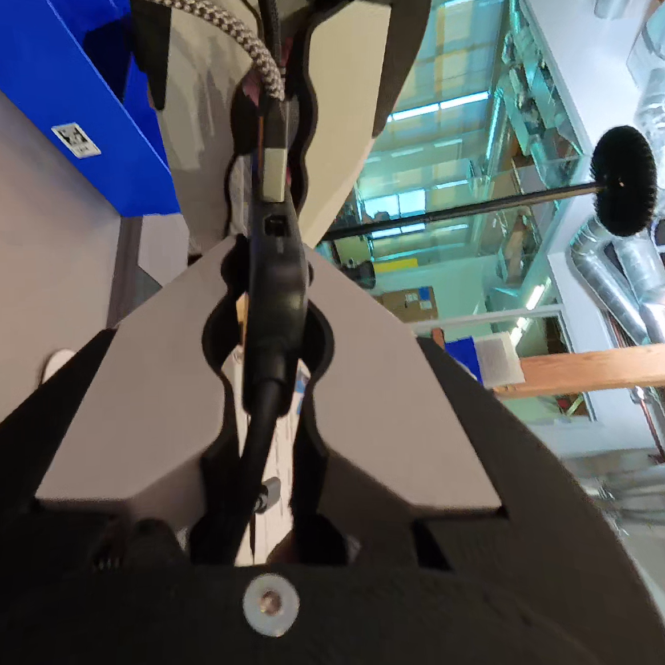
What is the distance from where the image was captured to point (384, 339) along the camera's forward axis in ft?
0.314

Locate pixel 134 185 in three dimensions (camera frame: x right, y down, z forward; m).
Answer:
(-0.224, -0.166, 0.476)

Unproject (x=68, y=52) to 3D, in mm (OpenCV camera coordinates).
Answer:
(-210, -223, 319)

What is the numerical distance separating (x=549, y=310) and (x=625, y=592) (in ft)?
14.583

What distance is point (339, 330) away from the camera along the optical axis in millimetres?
97

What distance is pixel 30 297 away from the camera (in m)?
0.372

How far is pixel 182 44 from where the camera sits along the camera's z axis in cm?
12.5

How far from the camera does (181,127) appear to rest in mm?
134

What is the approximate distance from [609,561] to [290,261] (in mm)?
66

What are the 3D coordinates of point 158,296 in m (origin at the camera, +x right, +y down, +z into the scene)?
(-0.040, -0.008, 0.099)

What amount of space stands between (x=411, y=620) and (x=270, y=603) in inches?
0.60

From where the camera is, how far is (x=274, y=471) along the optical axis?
2.438 ft

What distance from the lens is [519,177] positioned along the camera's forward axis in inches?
194.18

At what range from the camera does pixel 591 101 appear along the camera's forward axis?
10.668 feet

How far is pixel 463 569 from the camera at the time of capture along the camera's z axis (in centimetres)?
6.2
